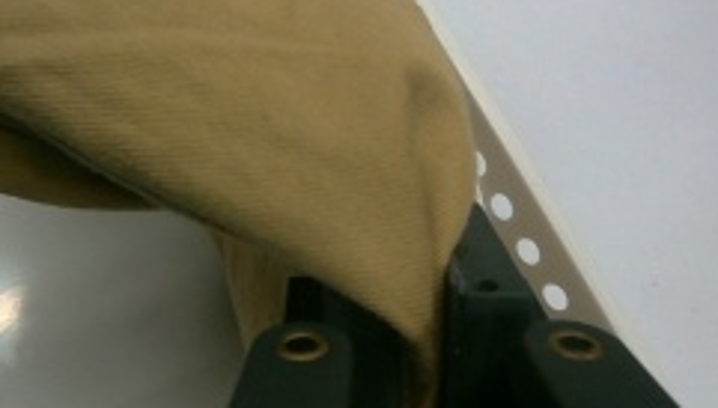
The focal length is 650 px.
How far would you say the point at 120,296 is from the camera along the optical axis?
213mm

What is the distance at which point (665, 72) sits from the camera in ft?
1.142

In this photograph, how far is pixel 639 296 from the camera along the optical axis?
0.939 feet

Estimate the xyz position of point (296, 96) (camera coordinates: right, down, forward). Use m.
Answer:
(-0.008, -0.014, 0.082)

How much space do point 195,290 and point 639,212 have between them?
0.206 m

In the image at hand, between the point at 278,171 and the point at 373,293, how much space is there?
20 mm

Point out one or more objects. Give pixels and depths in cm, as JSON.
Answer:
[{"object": "cloth", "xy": [162, 64], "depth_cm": 7.4}]

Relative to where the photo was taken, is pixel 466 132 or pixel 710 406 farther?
pixel 710 406

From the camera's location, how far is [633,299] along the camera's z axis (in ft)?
0.933

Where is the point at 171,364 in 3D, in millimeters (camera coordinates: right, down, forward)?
(-61, 53, 210)

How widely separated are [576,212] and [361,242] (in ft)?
0.758

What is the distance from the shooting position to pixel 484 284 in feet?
0.271

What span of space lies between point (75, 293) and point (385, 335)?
0.157 m

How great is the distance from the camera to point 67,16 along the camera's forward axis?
2.87 inches

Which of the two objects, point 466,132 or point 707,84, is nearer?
point 466,132

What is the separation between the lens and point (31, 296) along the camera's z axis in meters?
0.205

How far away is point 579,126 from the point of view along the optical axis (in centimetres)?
31.3
